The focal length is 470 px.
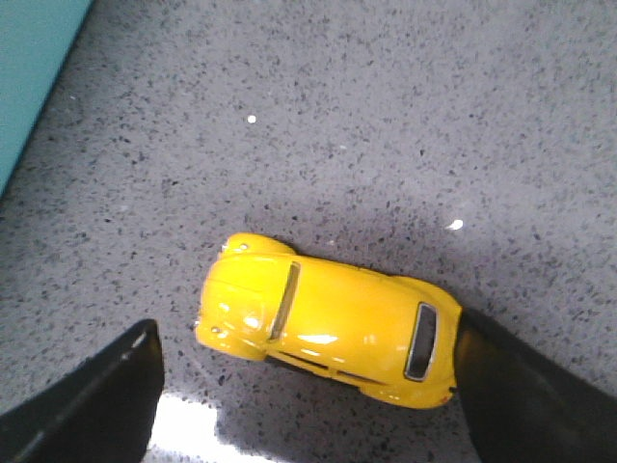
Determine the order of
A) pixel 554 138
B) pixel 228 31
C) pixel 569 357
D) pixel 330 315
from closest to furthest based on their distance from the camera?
pixel 330 315
pixel 569 357
pixel 554 138
pixel 228 31

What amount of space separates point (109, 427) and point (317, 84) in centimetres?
18.4

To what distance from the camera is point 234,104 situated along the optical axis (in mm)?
231

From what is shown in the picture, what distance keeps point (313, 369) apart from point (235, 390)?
0.04m

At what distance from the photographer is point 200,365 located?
198mm

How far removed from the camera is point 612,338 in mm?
192

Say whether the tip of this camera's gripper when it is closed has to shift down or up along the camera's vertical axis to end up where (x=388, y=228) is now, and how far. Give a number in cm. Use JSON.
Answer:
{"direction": "up", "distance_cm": 2.9}

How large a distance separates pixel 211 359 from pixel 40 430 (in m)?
0.13

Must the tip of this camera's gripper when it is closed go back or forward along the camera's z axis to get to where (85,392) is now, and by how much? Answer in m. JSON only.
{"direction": "back", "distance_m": 0.036}

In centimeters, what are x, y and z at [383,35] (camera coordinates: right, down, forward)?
(3.9, -9.2, 23.8)

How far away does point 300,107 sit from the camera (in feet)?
0.75

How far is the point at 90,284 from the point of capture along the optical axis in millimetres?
209

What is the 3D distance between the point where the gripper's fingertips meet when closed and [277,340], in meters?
0.05

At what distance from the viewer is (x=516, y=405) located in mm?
86

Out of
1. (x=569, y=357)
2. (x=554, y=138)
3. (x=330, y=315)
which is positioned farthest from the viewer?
(x=554, y=138)

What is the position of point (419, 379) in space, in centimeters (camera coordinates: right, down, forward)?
(3.9, 5.5, 16.4)

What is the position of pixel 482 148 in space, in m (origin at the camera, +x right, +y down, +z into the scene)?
(0.081, -0.033, 0.218)

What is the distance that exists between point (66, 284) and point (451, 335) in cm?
16.3

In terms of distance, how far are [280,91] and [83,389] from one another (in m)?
0.18

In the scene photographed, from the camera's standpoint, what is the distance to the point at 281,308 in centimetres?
16.8

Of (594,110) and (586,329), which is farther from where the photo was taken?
(594,110)

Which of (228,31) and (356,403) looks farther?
(228,31)

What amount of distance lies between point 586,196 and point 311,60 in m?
0.14

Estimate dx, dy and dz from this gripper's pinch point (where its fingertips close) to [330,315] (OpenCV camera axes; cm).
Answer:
(0.5, 0.1, 4.6)

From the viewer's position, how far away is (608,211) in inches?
8.12

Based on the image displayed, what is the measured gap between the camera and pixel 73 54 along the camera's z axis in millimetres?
245
